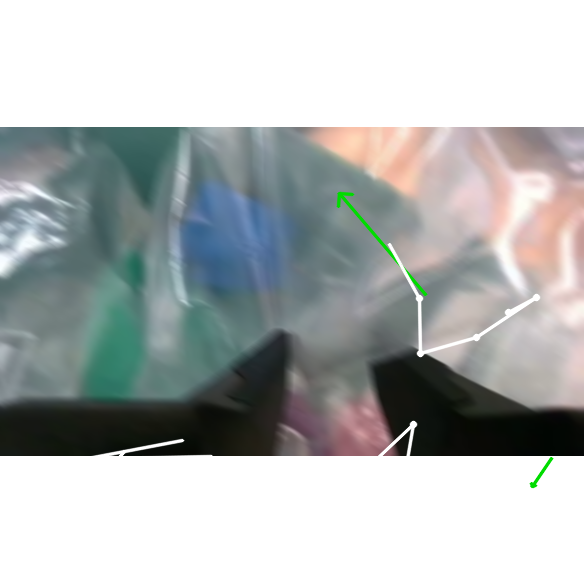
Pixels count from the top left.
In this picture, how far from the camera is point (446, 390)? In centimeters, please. 6.2 centimetres.
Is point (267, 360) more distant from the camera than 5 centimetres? Yes.
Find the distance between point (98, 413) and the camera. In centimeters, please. 3.5 centimetres.
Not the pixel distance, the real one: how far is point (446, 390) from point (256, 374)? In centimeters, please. 4.2 centimetres.
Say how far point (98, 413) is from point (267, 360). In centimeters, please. 4.7 centimetres.
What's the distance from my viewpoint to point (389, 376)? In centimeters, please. 8.5 centimetres.
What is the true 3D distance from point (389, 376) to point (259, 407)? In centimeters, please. 4.0 centimetres.
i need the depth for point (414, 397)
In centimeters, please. 7.0 centimetres.
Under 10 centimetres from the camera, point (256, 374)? Yes.
